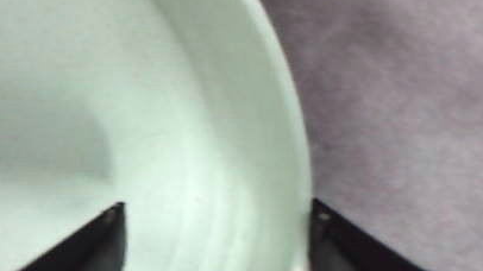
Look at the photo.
In which lateral direction, left or right, does the plate at (5, 63) sit relative to the gripper? -> Left
Estimate how much forward motion is left before the fingertips draw level with the plate at (5, 63). -> 2.8 centimeters
